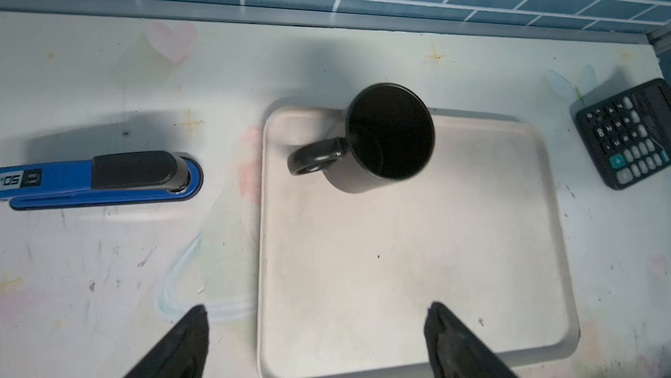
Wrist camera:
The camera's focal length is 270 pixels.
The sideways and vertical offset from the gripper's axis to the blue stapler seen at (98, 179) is 16.8 centimetres left and 2.2 centimetres down.
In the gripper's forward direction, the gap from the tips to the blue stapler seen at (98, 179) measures 12.4 centimetres.
